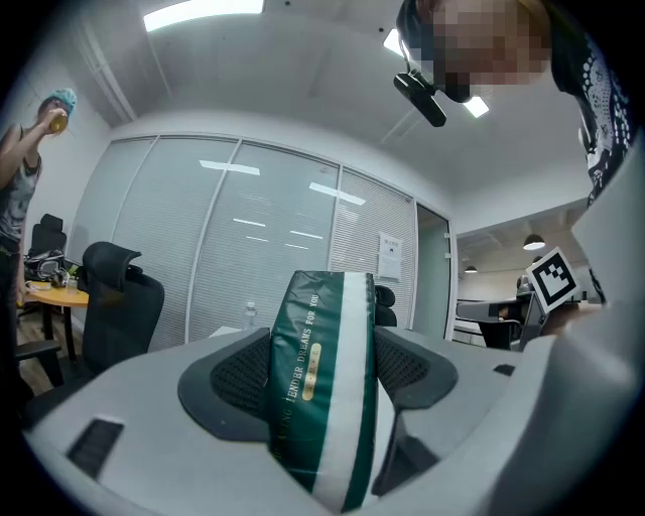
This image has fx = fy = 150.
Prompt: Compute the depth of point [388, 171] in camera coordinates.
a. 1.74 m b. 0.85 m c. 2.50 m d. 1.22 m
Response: a. 1.74 m

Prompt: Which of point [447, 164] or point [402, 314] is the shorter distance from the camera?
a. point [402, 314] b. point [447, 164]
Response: a. point [402, 314]

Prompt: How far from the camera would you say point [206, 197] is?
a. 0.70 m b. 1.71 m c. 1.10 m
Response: c. 1.10 m

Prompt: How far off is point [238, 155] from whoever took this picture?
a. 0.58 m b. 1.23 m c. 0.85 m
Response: b. 1.23 m

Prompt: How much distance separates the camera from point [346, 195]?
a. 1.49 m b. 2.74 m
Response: a. 1.49 m

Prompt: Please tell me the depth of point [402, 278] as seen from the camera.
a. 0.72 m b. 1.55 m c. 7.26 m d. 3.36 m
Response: b. 1.55 m

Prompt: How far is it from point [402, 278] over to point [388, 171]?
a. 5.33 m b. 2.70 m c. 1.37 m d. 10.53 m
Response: c. 1.37 m

